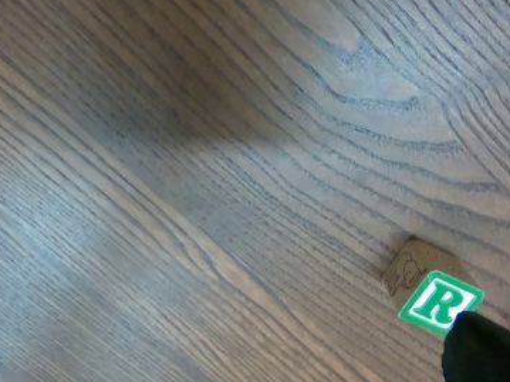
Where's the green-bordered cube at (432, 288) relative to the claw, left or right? right
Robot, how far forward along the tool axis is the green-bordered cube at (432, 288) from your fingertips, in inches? 3.9
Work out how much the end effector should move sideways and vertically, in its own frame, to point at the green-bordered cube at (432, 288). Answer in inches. 4.3 to the right, 2.8 down
